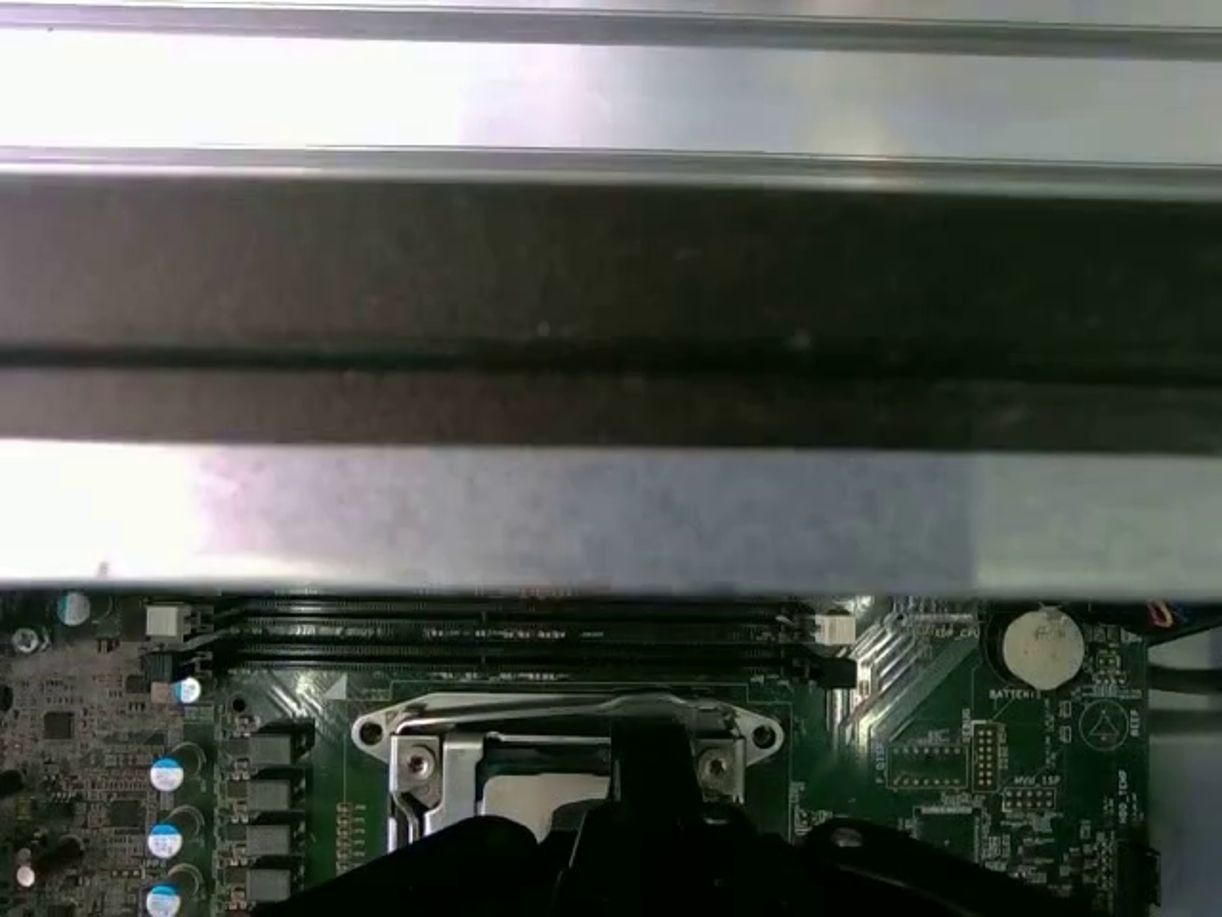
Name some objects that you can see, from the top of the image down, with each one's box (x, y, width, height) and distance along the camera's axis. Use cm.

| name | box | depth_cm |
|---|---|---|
| silver metal bar | [0, 29, 1222, 168] | 20.1 |
| green computer motherboard | [0, 592, 1151, 325] | 17.9 |

